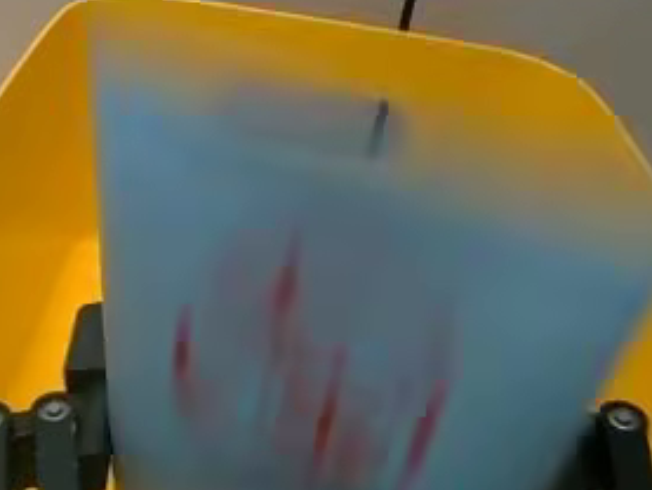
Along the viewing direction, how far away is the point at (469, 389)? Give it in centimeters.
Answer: It's about 12.4 centimeters away.
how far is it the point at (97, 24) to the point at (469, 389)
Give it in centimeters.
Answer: My estimate is 26.2 centimeters.
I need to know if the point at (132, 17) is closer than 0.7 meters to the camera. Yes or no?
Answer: Yes
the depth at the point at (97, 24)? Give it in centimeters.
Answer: Approximately 34.1 centimeters.
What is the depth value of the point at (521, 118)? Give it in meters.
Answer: Somewhere near 0.378 meters.
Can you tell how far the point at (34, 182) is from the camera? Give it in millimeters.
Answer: Its depth is about 320 millimeters.
